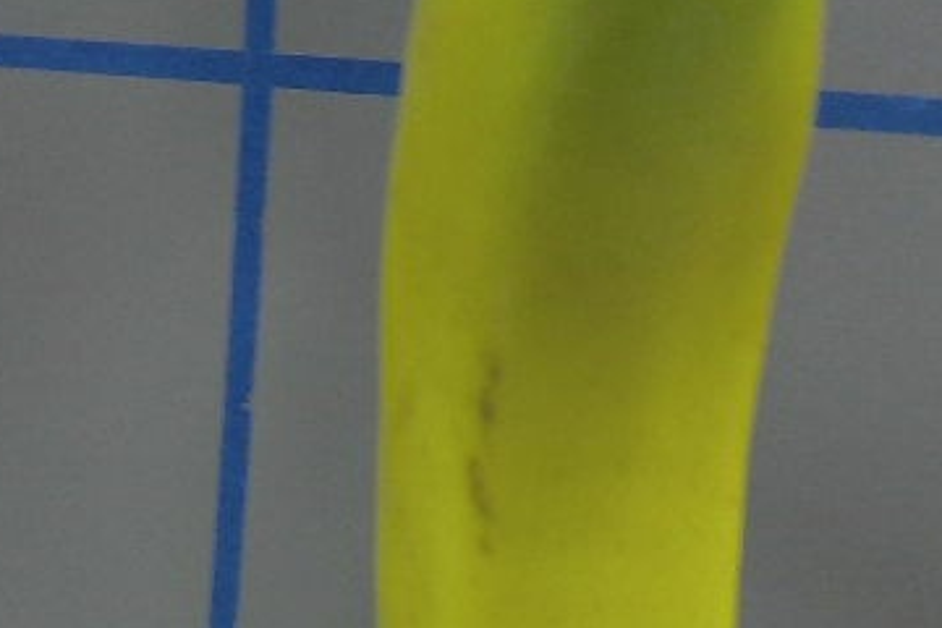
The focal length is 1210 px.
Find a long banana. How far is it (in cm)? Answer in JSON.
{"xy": [610, 66], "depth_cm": 12.3}
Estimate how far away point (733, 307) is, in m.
0.13
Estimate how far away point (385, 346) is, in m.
0.14
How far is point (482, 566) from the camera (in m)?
0.13
